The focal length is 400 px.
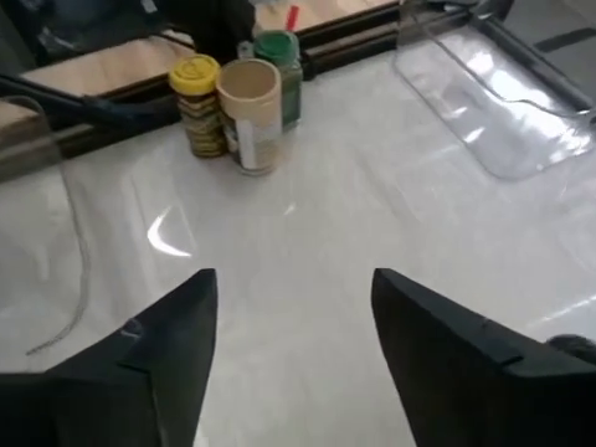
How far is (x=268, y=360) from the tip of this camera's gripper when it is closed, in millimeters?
259

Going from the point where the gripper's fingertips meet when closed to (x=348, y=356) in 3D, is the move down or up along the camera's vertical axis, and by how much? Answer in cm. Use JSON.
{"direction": "down", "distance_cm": 9.6}

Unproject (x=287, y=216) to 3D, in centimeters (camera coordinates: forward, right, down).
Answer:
(42.3, -1.2, -0.7)

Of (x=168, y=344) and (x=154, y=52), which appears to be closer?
(x=168, y=344)

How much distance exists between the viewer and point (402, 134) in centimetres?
48.6

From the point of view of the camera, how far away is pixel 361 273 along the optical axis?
1.286 feet

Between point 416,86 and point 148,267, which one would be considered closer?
point 148,267

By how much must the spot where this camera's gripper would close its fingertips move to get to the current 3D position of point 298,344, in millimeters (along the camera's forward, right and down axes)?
(245, -2, 88)

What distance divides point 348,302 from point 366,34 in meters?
0.395

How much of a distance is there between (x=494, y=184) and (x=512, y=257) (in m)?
0.087

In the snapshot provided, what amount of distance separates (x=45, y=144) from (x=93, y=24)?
1408 millimetres

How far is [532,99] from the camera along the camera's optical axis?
0.517 metres

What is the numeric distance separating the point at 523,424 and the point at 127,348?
5.9cm

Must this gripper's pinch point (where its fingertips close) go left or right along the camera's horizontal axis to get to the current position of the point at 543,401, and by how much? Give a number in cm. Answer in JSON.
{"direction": "right", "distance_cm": 3.0}

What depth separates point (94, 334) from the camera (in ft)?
1.157

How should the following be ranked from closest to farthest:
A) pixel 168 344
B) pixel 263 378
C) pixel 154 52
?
pixel 168 344
pixel 263 378
pixel 154 52

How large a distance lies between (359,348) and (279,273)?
0.099m

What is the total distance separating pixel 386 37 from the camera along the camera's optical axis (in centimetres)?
56.6

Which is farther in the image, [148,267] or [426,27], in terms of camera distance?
[426,27]

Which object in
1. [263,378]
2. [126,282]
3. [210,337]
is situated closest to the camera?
[210,337]

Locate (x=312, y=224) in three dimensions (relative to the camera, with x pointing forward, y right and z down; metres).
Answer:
(0.419, 0.014, 0.001)

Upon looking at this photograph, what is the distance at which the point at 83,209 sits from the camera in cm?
42.4

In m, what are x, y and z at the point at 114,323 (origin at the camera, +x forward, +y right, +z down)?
(0.359, -0.169, 0.092)

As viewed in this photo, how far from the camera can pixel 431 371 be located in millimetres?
80

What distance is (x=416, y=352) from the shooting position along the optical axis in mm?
85

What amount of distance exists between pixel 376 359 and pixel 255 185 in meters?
0.216

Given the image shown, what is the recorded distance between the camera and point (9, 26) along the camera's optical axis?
1.278 metres
